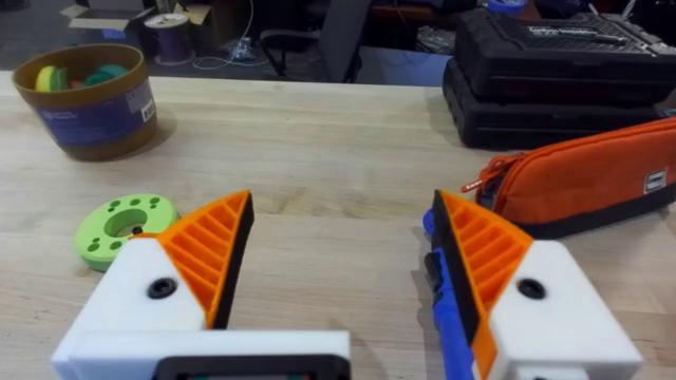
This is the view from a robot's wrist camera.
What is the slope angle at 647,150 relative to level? around 79 degrees
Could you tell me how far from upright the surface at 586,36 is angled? around 88 degrees
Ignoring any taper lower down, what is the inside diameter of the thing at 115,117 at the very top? around 0.132 m
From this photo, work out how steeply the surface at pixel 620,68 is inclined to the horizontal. around 83 degrees
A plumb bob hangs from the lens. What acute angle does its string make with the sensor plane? around 41 degrees
